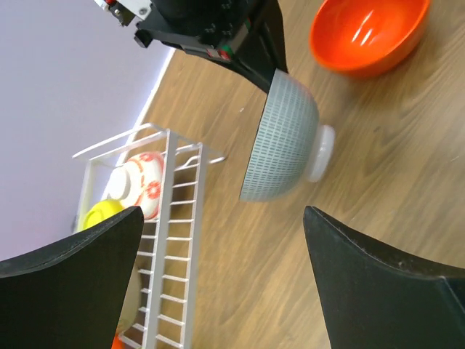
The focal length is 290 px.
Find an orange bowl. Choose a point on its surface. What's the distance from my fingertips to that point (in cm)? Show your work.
Where the fingertips would meet: at (222, 213), depth ≈ 14.9 cm
Orange bowl: at (360, 38), depth ≈ 30.4 cm
Ahead = object depth - fingertip depth = 30.4 - 14.9 = 15.5 cm
Right of the fingertips ≈ 14.3 cm
Down from the fingertips ≈ -16.9 cm
Distance = sqrt(ahead^2 + right^2 + down^2) = sqrt(15.5^2 + 14.3^2 + (-16.9)^2) = 27.0 cm
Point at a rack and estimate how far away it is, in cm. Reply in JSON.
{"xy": [173, 327], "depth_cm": 43.4}
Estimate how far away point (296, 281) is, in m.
0.316
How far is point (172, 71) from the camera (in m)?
0.620
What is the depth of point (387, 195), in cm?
27.3
